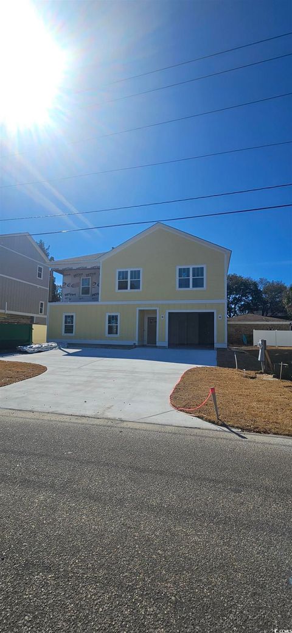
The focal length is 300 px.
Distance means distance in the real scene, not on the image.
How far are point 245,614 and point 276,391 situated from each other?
6621 millimetres

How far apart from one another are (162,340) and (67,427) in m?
13.9

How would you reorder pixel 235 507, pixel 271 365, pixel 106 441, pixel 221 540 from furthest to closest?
pixel 271 365 > pixel 106 441 > pixel 235 507 > pixel 221 540

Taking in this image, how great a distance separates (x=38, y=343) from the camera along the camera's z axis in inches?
796

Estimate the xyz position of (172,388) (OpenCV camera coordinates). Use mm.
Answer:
(711, 1929, 7930)

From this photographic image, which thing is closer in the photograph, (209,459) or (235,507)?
(235,507)

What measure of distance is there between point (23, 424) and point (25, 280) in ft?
83.0

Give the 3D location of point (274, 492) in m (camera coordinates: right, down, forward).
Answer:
(1.25, 1.71, 2.88)

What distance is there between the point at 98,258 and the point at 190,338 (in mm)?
9351

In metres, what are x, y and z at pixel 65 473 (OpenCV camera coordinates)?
(-0.88, 1.70, 3.21)

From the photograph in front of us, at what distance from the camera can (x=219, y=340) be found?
698 inches

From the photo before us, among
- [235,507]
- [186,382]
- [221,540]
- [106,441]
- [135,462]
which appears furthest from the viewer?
[186,382]

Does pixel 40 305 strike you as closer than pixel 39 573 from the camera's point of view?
No

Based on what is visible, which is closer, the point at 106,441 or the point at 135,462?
the point at 135,462

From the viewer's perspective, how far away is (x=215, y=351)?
1623cm

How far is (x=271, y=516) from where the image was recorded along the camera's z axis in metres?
2.52

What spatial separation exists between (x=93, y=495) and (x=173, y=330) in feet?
68.2

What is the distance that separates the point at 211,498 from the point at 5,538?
1.75m

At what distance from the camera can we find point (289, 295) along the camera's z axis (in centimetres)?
3691

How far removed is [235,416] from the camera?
5340 millimetres

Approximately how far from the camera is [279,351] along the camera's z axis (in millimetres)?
13328

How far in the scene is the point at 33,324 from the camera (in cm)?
1970

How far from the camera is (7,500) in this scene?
8.87ft
